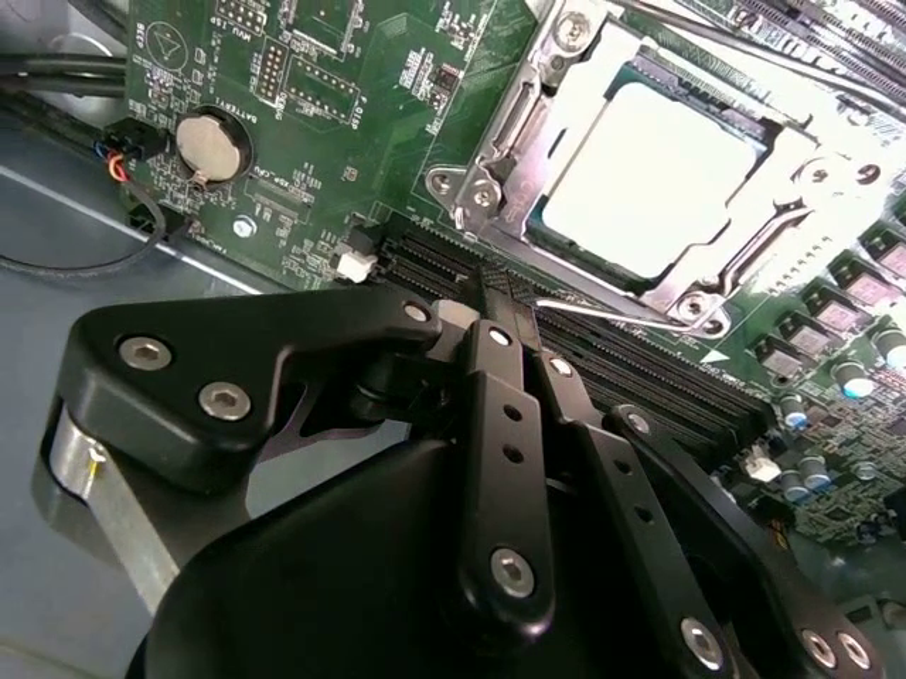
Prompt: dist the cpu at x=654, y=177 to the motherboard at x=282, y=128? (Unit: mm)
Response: 104 mm.

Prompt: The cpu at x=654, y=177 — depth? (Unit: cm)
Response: 14.2 cm.

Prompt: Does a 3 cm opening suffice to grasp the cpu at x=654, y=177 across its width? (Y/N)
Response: N.

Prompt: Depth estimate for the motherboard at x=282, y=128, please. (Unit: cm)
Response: 16.2 cm.

